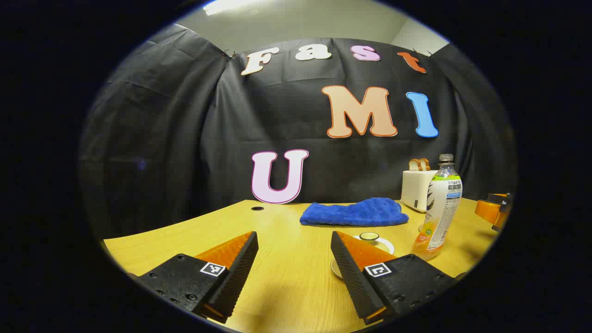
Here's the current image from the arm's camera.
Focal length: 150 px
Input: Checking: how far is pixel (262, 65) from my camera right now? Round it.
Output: about 78 centimetres
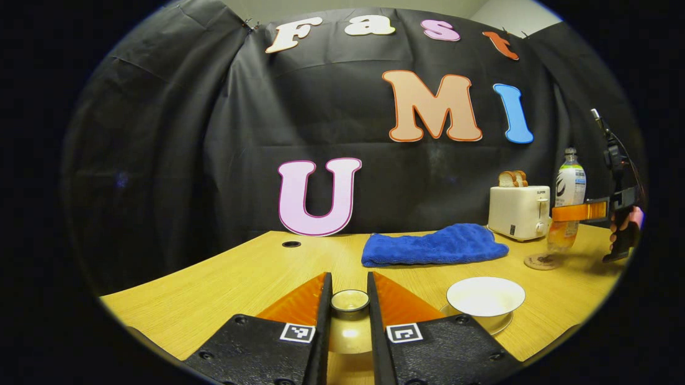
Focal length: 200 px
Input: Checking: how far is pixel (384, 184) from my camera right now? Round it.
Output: about 70 centimetres
